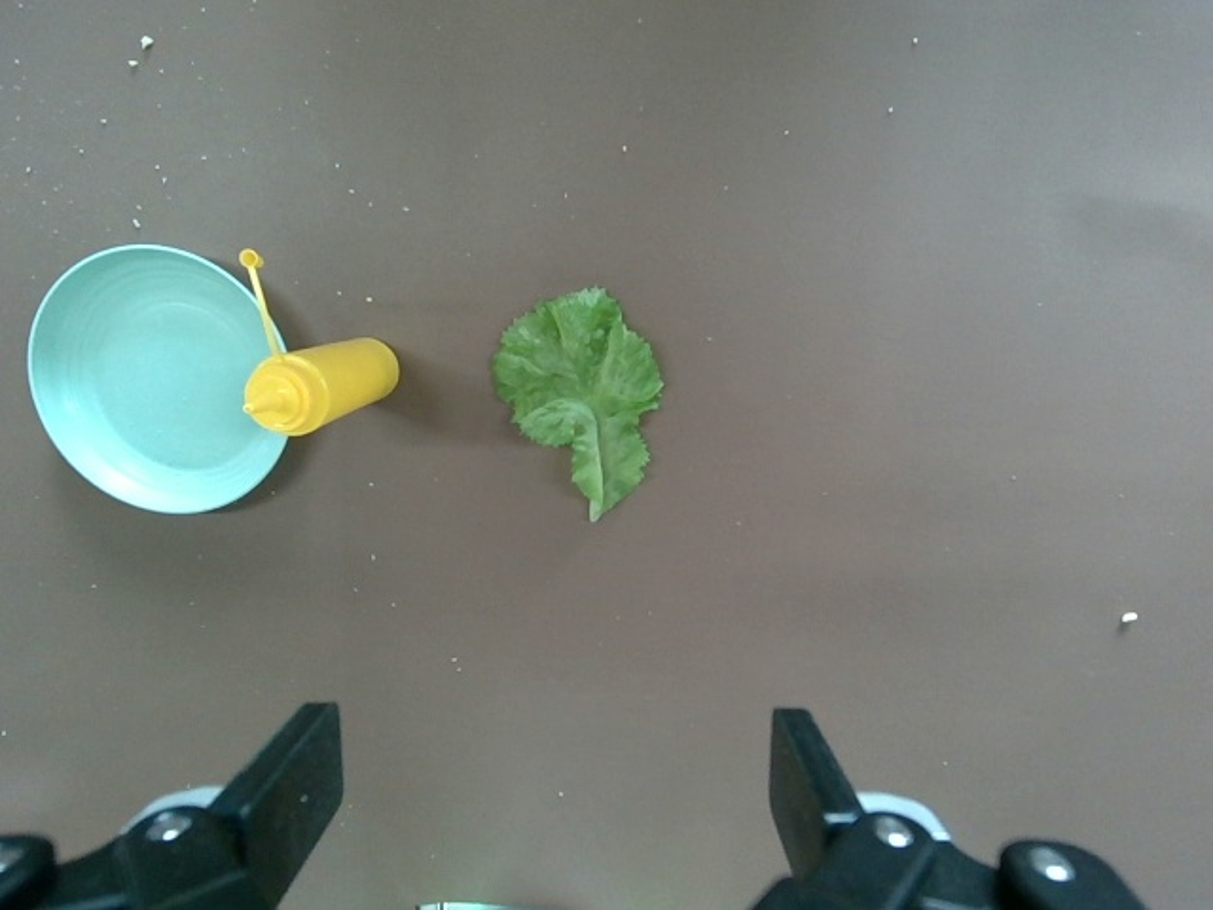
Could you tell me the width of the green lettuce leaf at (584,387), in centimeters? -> 11.1 centimeters
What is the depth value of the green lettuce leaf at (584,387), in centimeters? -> 54.2 centimeters
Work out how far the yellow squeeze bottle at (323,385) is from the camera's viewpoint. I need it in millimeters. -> 419 millimeters
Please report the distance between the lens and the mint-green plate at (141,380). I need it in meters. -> 0.555 meters
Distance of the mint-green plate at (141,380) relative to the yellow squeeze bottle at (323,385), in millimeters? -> 238 millimeters
